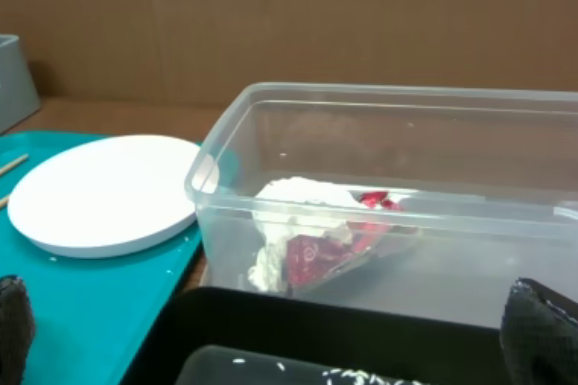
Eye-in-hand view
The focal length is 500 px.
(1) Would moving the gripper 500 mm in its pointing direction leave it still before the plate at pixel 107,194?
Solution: Nope.
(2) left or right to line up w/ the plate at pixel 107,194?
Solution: Left.
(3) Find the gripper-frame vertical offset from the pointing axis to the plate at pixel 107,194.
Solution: Down: 183 mm.
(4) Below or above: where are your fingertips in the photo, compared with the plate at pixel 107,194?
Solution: Below.
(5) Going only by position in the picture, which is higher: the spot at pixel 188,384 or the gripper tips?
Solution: The gripper tips.
